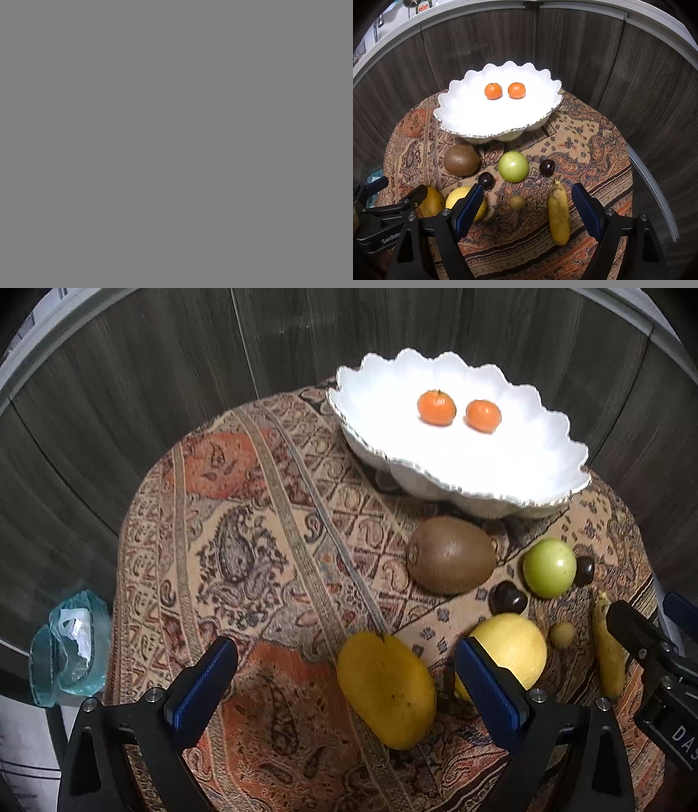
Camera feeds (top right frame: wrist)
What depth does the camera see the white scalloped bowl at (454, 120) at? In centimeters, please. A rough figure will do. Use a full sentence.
The camera is separated from the white scalloped bowl at (454, 120) by 26 cm.
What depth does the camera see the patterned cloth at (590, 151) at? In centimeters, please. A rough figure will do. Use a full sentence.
The camera is separated from the patterned cloth at (590, 151) by 24 cm.
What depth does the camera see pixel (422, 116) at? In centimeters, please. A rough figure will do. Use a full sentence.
The camera is separated from pixel (422, 116) by 31 cm.
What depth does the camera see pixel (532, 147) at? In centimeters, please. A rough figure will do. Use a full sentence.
The camera is separated from pixel (532, 147) by 25 cm.
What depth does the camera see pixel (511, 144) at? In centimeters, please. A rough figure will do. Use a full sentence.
The camera is separated from pixel (511, 144) by 26 cm.
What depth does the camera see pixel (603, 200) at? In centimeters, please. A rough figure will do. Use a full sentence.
The camera is separated from pixel (603, 200) by 19 cm.
